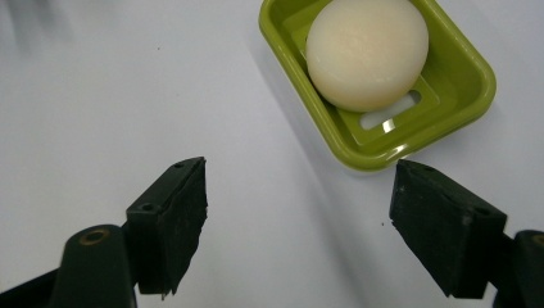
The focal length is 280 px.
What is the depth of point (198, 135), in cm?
20.2
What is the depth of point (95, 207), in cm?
20.4
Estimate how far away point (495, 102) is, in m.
0.17
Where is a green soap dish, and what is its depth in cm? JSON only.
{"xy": [465, 90], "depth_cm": 15.6}
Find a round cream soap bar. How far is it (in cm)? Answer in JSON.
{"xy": [367, 53], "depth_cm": 14.6}
